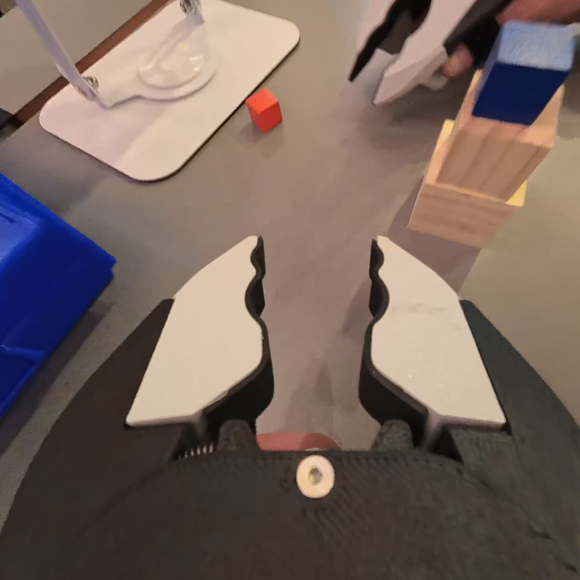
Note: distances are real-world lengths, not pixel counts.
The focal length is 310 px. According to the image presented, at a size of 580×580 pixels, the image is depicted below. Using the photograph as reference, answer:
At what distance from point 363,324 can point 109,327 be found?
6.53 inches

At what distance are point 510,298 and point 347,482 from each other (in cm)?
18.3

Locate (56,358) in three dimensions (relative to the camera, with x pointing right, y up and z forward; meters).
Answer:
(-0.147, -0.042, 0.215)

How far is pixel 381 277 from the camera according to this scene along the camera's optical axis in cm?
9.7

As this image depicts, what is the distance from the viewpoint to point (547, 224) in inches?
7.44

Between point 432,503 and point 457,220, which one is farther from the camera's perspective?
point 457,220

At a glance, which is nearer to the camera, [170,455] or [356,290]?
[170,455]

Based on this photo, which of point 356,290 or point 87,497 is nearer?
point 87,497

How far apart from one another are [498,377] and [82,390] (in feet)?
0.298

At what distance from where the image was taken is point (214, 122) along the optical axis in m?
0.261

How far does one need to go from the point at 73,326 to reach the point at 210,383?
0.635 feet

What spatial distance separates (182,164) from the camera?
25.0cm

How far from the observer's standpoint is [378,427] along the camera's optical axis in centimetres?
17.1

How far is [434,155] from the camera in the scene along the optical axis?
163 mm

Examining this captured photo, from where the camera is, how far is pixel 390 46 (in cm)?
23.3

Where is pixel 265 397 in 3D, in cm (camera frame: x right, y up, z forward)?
(-0.5, -2.5, 7.8)

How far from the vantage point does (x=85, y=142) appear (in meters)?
0.273

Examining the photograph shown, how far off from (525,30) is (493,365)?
5.03 inches

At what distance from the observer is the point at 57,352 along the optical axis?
0.709 ft

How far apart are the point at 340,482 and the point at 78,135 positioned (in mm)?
341

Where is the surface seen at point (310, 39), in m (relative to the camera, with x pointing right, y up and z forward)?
(0.022, 0.253, 0.285)
